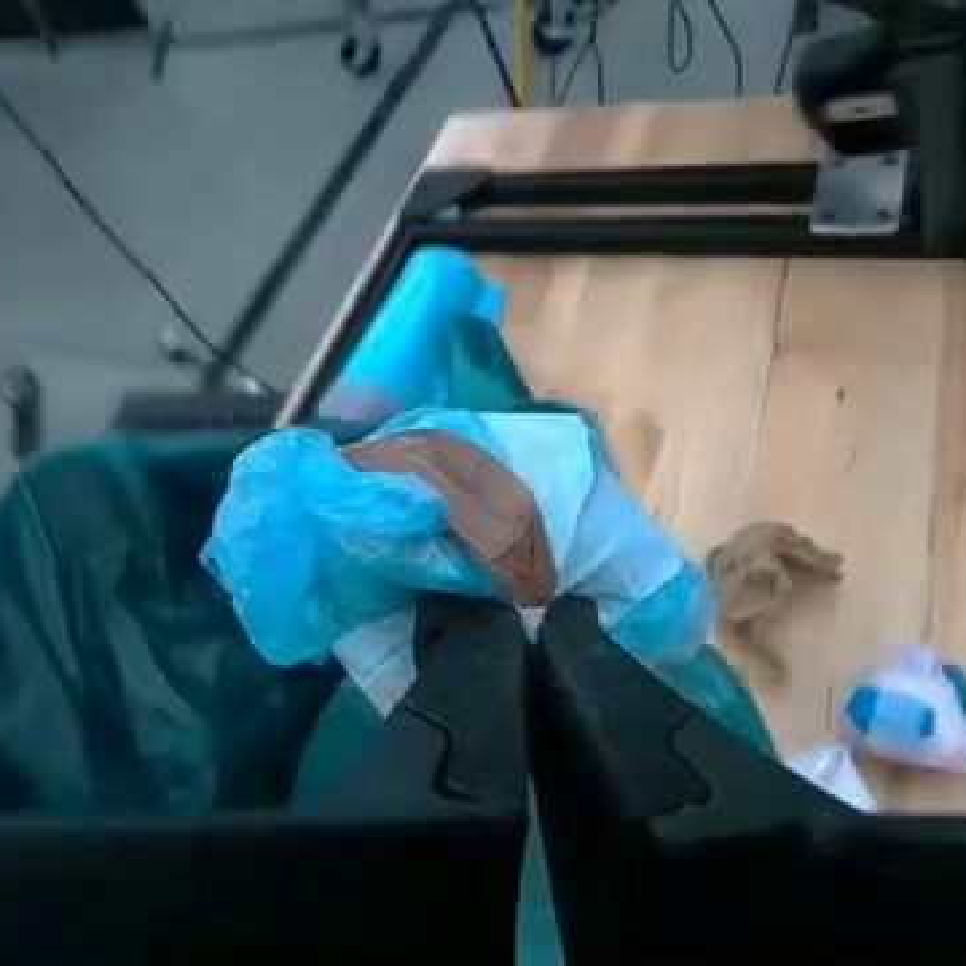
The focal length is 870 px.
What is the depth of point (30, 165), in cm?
284.5
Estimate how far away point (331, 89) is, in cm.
259.6
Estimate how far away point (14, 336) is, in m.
2.279
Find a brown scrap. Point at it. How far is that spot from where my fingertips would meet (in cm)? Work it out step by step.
Where the fingertips would meet: pixel (536, 642), depth ≈ 11.0 cm
Brown scrap: pixel (487, 495), depth ≈ 10.7 cm
Forward = object depth - fingertip depth = 10.7 - 11.0 = -0.3 cm
Right of the fingertips ≈ -0.6 cm
Down from the fingertips ≈ -1.8 cm
Straight-line distance = sqrt(forward^2 + right^2 + down^2) = sqrt((-0.3)^2 + (-0.6)^2 + (-1.8)^2) = 1.9 cm
